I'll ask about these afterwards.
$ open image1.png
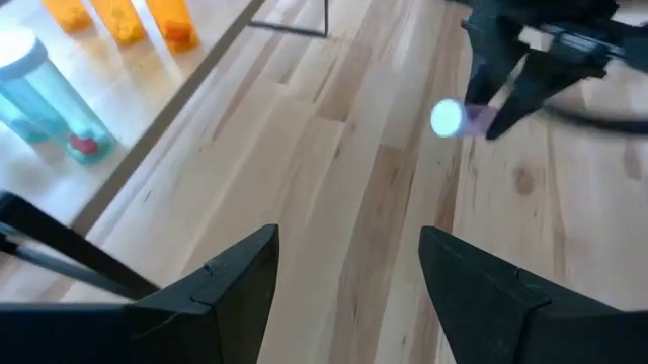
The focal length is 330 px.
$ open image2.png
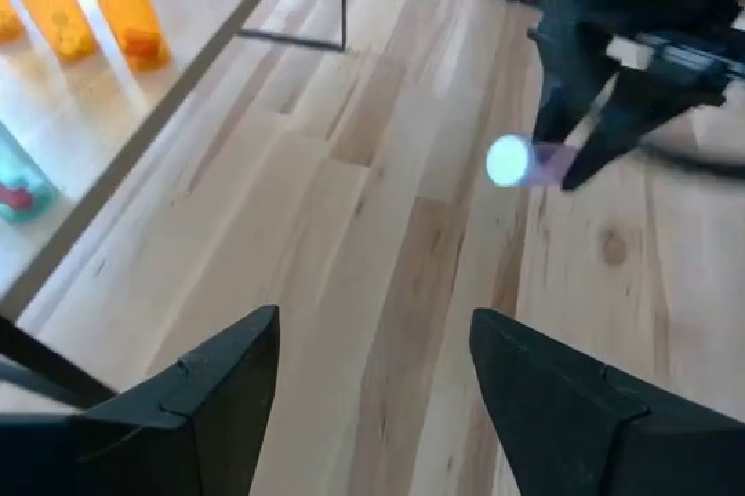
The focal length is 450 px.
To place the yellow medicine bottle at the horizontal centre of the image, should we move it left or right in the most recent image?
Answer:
Right.
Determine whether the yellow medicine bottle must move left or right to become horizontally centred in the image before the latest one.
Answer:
Right.
